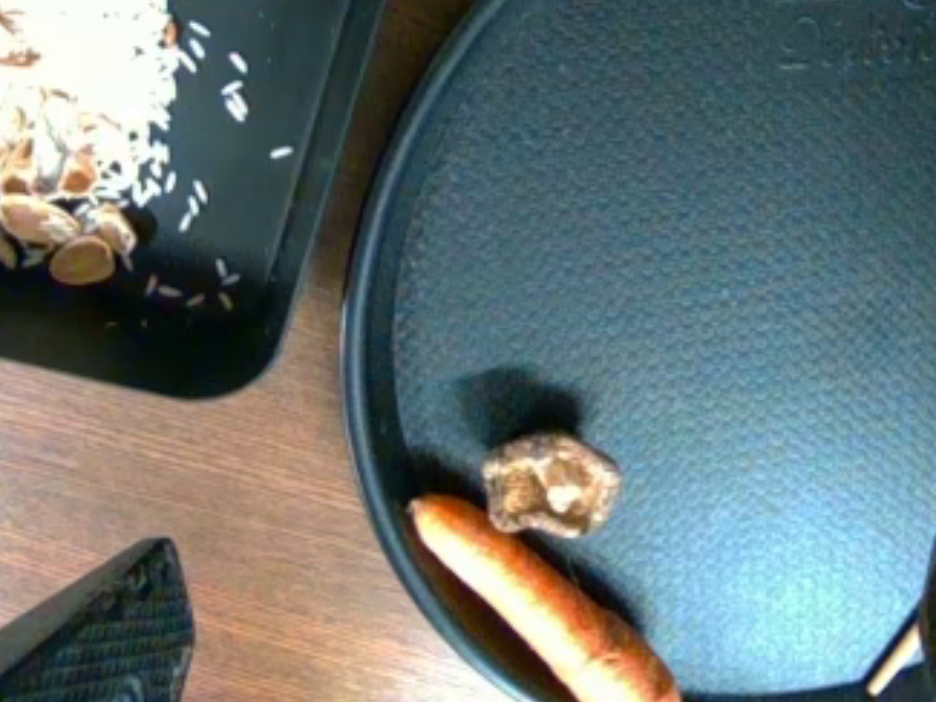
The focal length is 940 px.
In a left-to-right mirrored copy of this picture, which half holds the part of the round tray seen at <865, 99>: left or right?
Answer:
Left.
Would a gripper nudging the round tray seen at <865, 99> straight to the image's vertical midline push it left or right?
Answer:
Left.
